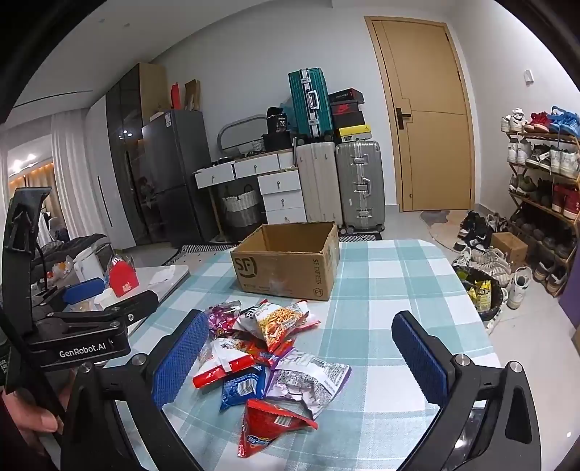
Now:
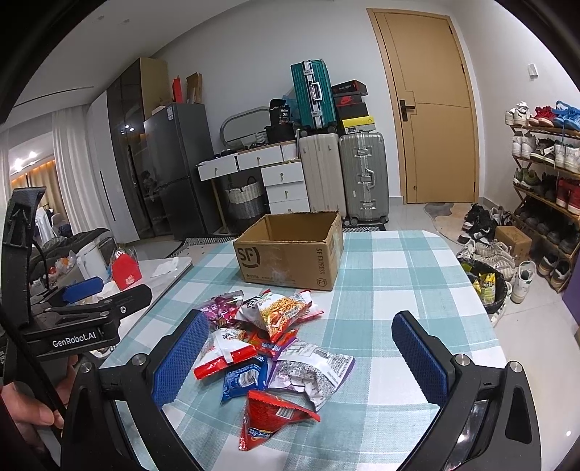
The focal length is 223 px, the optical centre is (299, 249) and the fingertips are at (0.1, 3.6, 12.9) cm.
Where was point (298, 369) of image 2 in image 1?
[295, 378]
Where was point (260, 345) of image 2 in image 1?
[257, 354]
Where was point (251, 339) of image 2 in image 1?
[248, 349]
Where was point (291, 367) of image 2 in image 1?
[289, 376]
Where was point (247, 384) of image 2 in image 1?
[246, 393]
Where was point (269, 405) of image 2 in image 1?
[267, 414]
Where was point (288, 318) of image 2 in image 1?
[286, 328]
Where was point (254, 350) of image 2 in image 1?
[252, 359]
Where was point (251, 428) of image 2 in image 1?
[250, 436]
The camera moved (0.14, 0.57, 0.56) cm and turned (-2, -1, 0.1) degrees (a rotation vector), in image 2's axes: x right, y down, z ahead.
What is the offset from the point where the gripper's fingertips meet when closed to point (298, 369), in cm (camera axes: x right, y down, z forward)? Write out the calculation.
Match in image 1: (295, 378)
Lens distortion: too large to triangulate
Depth by eye ≈ 25.1 cm
Right of the camera ≈ -0.1 cm
Down from the camera ≈ 15.0 cm
Offset = (right, down, depth) - fingertips = (-0.1, 15.0, 25.1) - (0.1, 3.6, 12.9) = (-0.2, 11.4, 12.2) cm
Between the fingers? no
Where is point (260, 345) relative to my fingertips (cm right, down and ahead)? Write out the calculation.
Match in image 1: (257, 354)
Lens distortion: small
Without the rotation = (257, 354) rotated by (2, 1, -0.1) degrees = (262, 344)
Parallax in x = 262 - 260 = 2 px, too small to triangulate
Depth by eye ≈ 31.6 cm
Right of the camera ≈ -6.0 cm
Down from the camera ≈ 14.7 cm
Offset = (right, down, depth) - fingertips = (-6.0, 14.7, 31.6) - (0.1, 3.6, 12.9) = (-6.1, 11.1, 18.7) cm
Between the fingers? no
